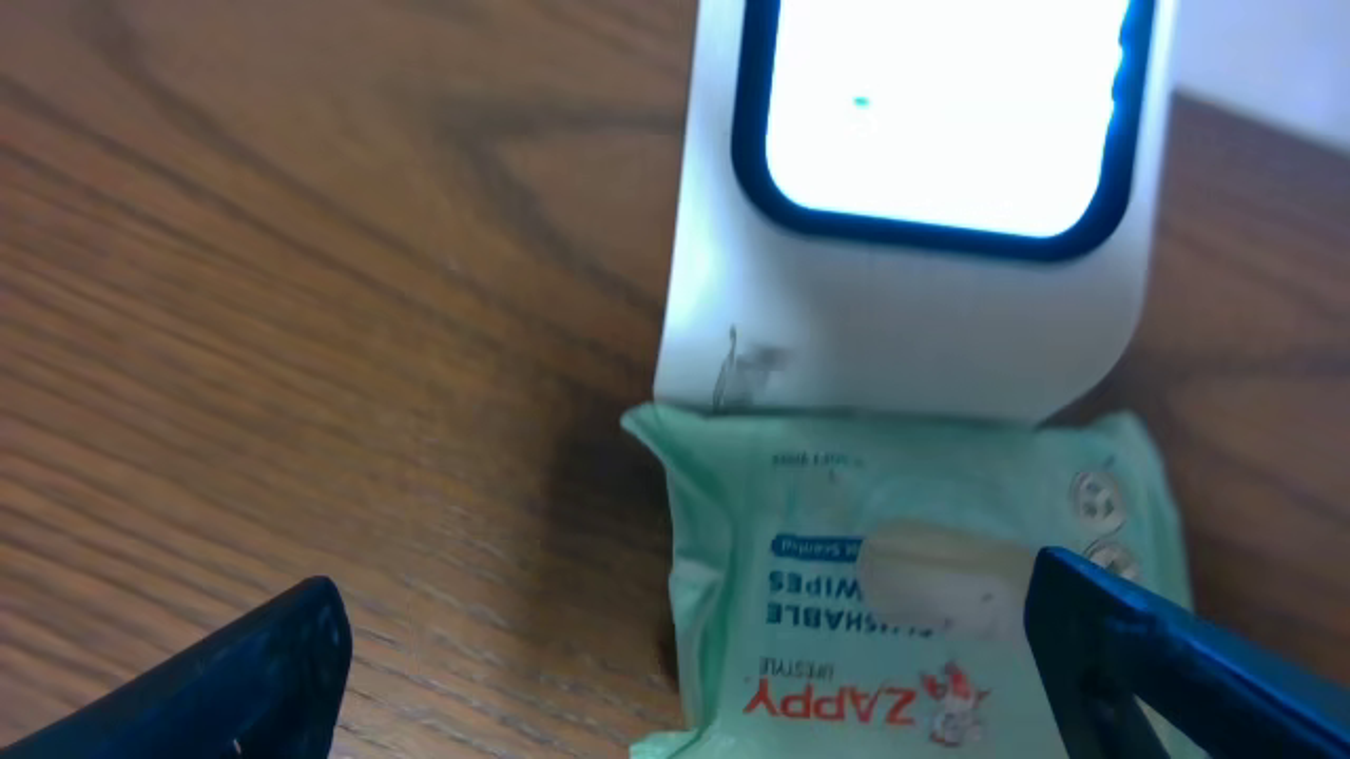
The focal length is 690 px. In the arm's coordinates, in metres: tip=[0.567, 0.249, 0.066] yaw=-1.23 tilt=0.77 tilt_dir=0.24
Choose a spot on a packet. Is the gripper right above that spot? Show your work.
Packet: pixel (865, 526)
Going straight down, the gripper lands at: (641, 623)
Error right in the picture ≈ 0.047 m
Error up in the picture ≈ 0.021 m
Picture right, in the arm's axes = (cos(yaw), sin(yaw)) = (cos(-1.23), sin(-1.23)) = (0.334, -0.942)
Picture up, in the arm's axes = (-sin(yaw), cos(yaw)) = (0.942, 0.334)
Move = error right × picture right + error up × picture up = 0.047 × (0.334, -0.942) + 0.021 × (0.942, 0.334) = (0.035, -0.037) m
New position = tip + move = (0.567, 0.249) + (0.035, -0.037) = (0.602, 0.212) m
Length of the move = √(0.035² + (-0.037)²) = 0.051 m
Lined up (within 0.02 m)? 0.051 ≥ 0.02, so no
